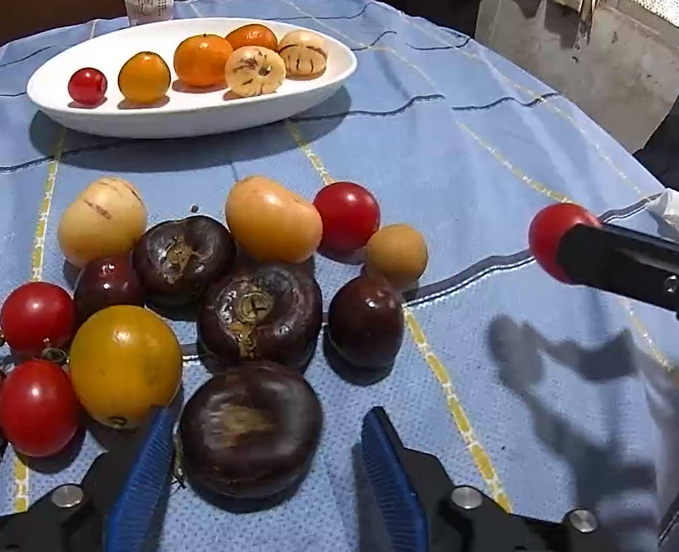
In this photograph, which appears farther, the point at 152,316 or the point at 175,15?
the point at 175,15

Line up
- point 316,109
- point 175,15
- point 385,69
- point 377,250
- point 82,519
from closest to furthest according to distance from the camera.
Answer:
point 82,519 → point 377,250 → point 316,109 → point 385,69 → point 175,15

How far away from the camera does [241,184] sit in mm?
161

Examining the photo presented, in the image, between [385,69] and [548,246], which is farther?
[385,69]

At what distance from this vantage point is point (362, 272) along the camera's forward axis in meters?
0.18

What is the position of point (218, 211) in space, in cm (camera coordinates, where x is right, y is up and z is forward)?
(-5.9, 3.3, 19.9)

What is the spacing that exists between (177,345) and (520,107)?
394 millimetres

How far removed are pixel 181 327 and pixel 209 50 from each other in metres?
0.22

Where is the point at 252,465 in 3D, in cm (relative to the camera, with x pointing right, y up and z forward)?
(-2.2, -5.1, 10.3)

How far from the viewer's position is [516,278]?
7.98 inches

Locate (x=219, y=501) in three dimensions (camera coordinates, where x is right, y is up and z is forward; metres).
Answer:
(-0.035, -0.069, 0.110)

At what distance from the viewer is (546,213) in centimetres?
13.1

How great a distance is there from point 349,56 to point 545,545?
0.33 m

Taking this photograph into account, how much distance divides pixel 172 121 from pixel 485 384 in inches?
7.85

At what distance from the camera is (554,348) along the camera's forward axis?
17.5 centimetres

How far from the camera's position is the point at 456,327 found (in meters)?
0.17

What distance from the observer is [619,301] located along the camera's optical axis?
0.20 m

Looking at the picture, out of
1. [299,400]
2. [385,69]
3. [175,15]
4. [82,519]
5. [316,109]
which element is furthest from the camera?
[175,15]

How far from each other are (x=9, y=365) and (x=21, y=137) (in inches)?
8.24

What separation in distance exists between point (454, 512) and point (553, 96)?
47.0 centimetres

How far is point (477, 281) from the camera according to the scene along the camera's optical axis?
0.641 ft

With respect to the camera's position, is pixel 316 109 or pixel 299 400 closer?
pixel 299 400

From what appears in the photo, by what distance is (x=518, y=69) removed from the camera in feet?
1.47
